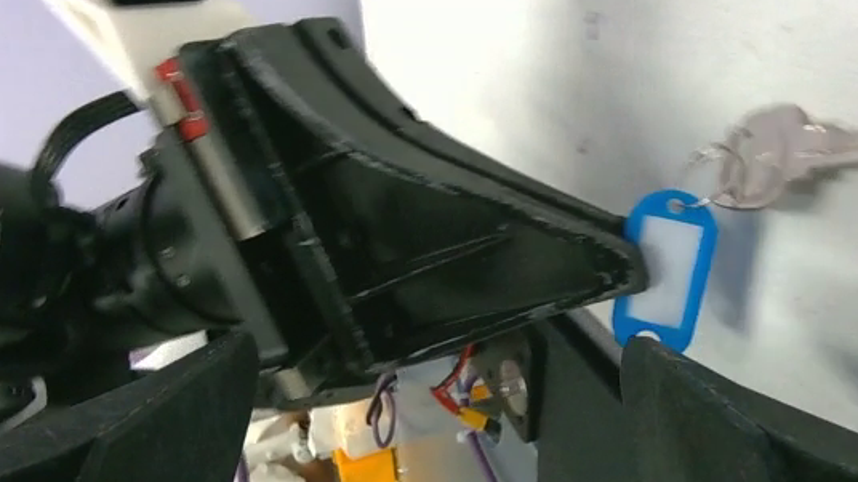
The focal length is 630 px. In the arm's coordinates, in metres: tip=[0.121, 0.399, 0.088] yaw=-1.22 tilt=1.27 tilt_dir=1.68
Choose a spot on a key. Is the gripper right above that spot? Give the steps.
Key: pixel (841, 146)
Going straight down, the gripper lands at: (686, 292)
Offset right in the picture: about 0.015 m
Offset up in the picture: about 0.047 m
Picture right, in the arm's axes = (cos(yaw), sin(yaw)) = (cos(-1.22), sin(-1.22)) = (0.344, -0.939)
Picture up, in the arm's axes = (-sin(yaw), cos(yaw)) = (0.939, 0.344)
Move = offset right * picture right + offset up * picture up = 0.015 * (0.344, -0.939) + 0.047 * (0.939, 0.344) = (0.049, 0.002) m
Target = tip + move = (0.121, 0.399) + (0.049, 0.002) = (0.170, 0.401) m
Distance to move = sqrt(0.049^2 + 0.002^2) = 0.049 m
Lined up (within 0.02 m)? 0.049 >= 0.02, so no
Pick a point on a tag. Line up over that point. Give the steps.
Tag: pixel (671, 271)
Going straight down, the gripper lands at: (686, 292)
Offset right in the picture: about -0.003 m
Offset up in the picture: about 0.005 m
Picture right, in the arm's axes = (cos(yaw), sin(yaw)) = (cos(-1.22), sin(-1.22)) = (0.344, -0.939)
Picture up, in the arm's axes = (-sin(yaw), cos(yaw)) = (0.939, 0.344)
Move = offset right * picture right + offset up * picture up = -0.003 * (0.344, -0.939) + 0.005 * (0.939, 0.344) = (0.004, 0.005) m
Target = tip + move = (0.121, 0.399) + (0.004, 0.005) = (0.125, 0.404) m
Distance to move = sqrt(0.004^2 + 0.005^2) = 0.006 m
Already lined up (within 0.02 m)? 0.006 < 0.02, so yes
